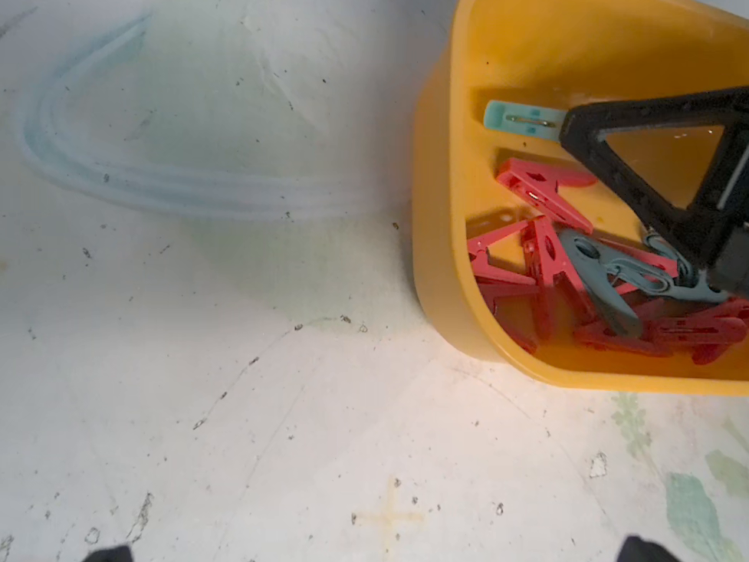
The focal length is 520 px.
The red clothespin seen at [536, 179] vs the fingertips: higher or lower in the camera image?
Higher
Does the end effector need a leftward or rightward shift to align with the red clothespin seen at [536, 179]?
Right
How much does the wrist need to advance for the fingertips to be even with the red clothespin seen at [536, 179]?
Around 18.3 centimetres
